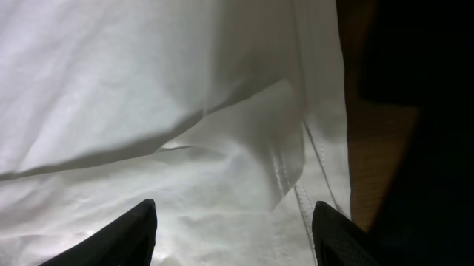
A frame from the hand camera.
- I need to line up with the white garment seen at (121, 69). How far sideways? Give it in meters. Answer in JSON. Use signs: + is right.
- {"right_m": -0.063}
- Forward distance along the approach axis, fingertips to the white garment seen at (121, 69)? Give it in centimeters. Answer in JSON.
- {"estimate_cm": 6.2}
